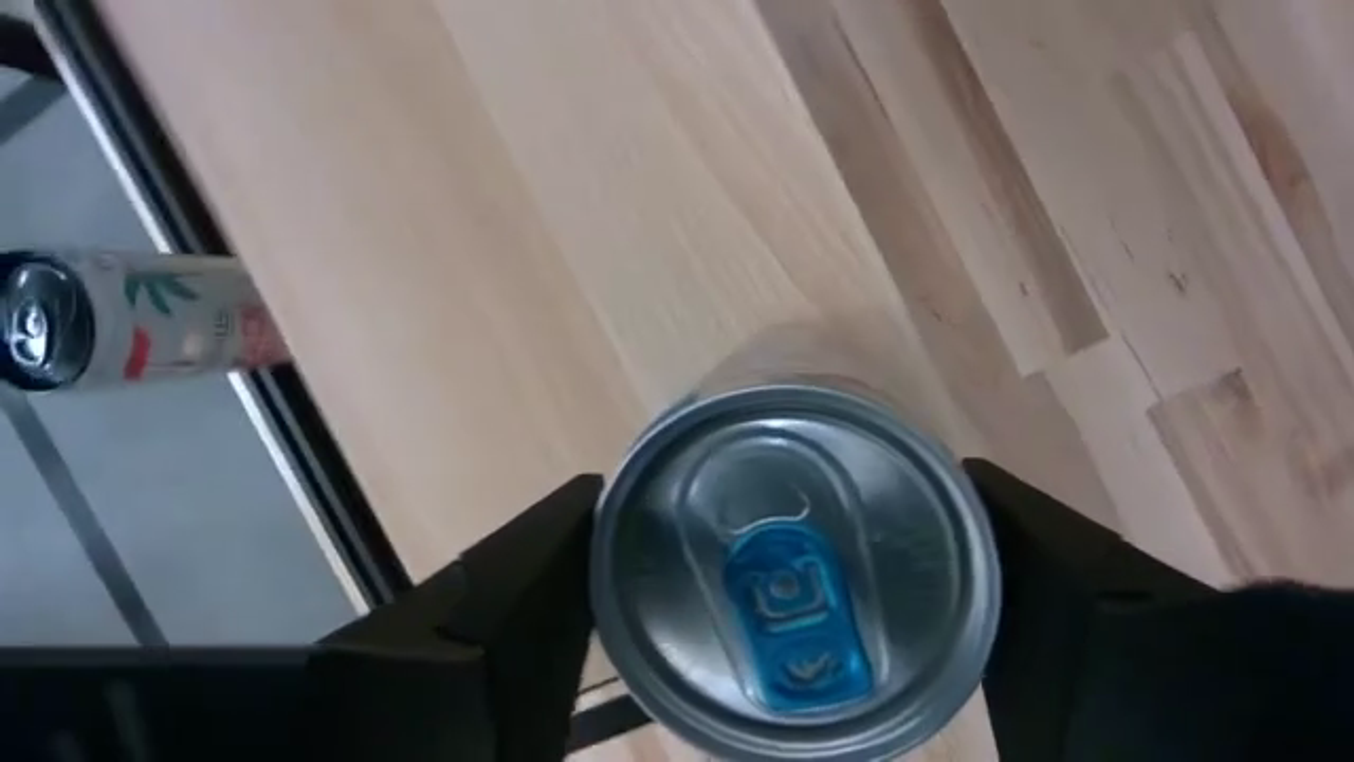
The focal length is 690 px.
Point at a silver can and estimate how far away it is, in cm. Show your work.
Pixel: (796, 578)
Edges: (642, 706), (944, 451)
Size in pixels = √((944 - 642)² + (706 - 451)²) = 395 px
Actual size ≈ 5.5 cm
Distance from the camera = focal length · actual size / size in pixels = 690 · 5.5 / 395 = 9.6 cm
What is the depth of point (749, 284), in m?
0.215
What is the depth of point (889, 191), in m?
0.342
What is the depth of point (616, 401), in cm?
22.7
